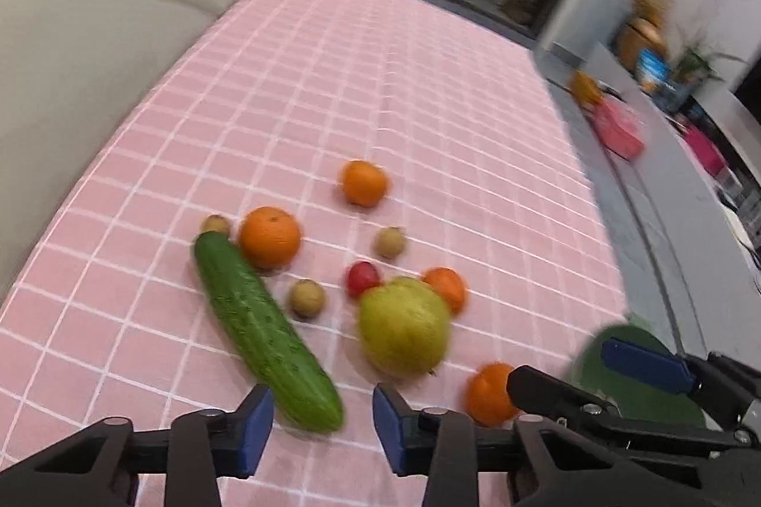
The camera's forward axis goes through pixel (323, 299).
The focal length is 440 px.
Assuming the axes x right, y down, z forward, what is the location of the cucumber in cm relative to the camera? -3.6, 2.7, 25.4
